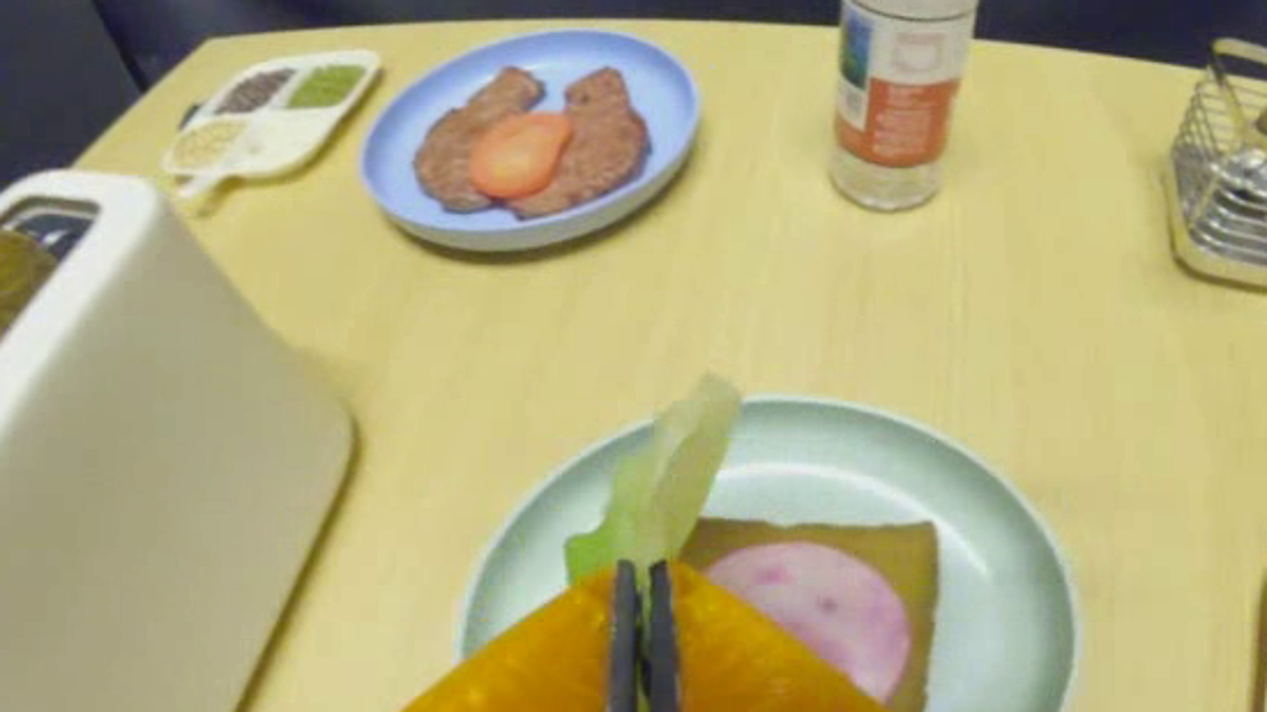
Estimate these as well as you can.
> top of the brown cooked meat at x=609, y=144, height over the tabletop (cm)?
2.2
